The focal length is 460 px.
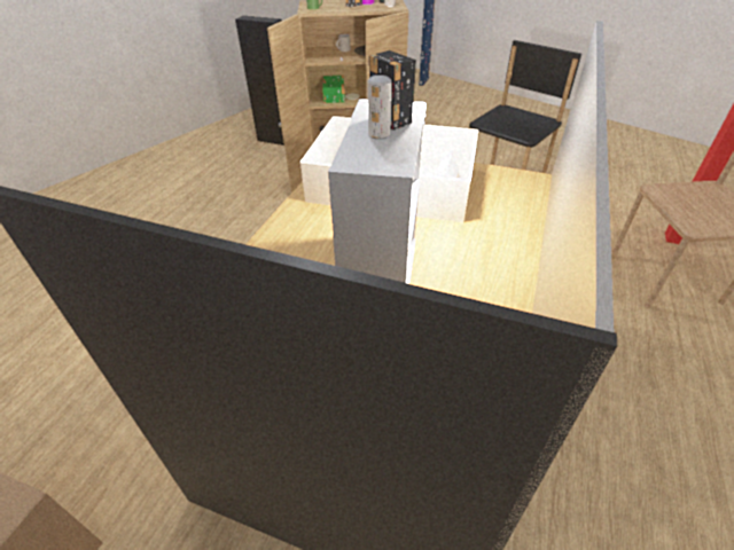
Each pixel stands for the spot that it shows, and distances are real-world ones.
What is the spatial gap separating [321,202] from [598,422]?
139.6 cm

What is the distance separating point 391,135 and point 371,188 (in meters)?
0.195

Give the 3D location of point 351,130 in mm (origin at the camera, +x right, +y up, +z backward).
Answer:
(-39, 362, -1143)

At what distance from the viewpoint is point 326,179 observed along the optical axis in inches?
65.63

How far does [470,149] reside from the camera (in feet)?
6.144

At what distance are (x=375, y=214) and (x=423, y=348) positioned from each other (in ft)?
1.616

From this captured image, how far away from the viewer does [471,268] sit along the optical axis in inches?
57.67

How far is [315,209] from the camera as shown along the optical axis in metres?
1.724

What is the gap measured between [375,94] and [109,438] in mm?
1660

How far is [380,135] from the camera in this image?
3.583 feet

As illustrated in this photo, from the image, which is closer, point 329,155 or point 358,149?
point 358,149

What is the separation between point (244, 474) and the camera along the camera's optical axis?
1.221 meters

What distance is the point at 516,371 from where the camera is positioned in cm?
58.6

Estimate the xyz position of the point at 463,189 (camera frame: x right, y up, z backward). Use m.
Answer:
(0.330, 0.291, -1.560)

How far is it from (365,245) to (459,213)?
0.628 m

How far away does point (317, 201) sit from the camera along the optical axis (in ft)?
5.716

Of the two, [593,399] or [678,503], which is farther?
[593,399]

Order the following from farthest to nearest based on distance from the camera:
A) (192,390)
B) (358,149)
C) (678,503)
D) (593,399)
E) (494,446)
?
(593,399) → (678,503) → (358,149) → (192,390) → (494,446)

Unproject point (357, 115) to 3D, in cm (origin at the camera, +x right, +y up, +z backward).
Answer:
(-2.6, 42.2, -120.9)

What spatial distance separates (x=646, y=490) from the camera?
64.10 inches

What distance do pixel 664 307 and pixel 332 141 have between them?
1818 mm

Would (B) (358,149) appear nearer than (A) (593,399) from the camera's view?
Yes

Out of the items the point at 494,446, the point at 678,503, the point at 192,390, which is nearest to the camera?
the point at 494,446
